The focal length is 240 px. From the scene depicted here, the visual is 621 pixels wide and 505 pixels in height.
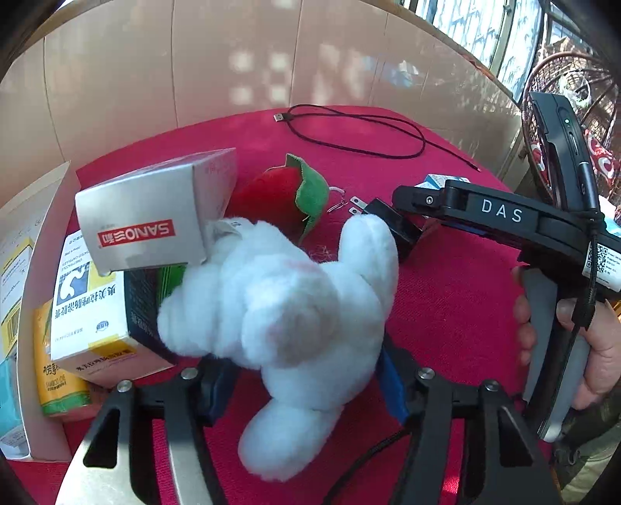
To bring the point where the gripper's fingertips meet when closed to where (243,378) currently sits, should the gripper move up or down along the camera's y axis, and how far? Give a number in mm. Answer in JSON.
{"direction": "down", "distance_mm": 25}

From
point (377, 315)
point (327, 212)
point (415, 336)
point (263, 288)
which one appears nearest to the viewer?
point (263, 288)

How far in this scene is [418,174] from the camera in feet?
0.853

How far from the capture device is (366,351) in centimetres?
8.6

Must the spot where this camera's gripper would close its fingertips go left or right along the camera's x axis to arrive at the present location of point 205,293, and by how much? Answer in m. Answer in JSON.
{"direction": "left", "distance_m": 0.032}

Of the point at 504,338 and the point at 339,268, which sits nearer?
the point at 339,268

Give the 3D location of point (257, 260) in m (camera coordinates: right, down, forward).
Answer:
(-0.016, -0.001, 0.074)

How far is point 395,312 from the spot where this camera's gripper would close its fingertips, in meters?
0.058

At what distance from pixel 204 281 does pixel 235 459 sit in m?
0.090

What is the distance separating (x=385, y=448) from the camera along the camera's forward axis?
0.303ft

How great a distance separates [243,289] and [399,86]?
2.015 ft

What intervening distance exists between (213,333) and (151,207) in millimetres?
44

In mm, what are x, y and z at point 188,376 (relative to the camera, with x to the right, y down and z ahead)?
(-44, 42, 74)

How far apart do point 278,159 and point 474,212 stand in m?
0.201

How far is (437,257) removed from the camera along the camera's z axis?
0.177 meters

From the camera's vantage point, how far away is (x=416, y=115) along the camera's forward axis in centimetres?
53.8

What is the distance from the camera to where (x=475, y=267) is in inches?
6.97

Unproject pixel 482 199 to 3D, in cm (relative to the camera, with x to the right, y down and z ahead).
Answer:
(8.6, -3.1, 9.2)

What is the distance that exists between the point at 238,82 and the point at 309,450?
0.425 m

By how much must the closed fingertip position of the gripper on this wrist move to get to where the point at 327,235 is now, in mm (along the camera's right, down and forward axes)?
(15, -55, 46)

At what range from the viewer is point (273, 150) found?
250 mm

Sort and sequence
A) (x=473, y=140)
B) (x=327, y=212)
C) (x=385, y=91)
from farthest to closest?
1. (x=473, y=140)
2. (x=385, y=91)
3. (x=327, y=212)

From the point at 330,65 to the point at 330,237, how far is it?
14.81 inches

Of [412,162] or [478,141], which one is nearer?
[412,162]

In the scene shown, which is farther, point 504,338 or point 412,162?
point 412,162

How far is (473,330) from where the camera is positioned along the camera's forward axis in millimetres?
139

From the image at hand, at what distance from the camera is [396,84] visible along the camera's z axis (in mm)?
422
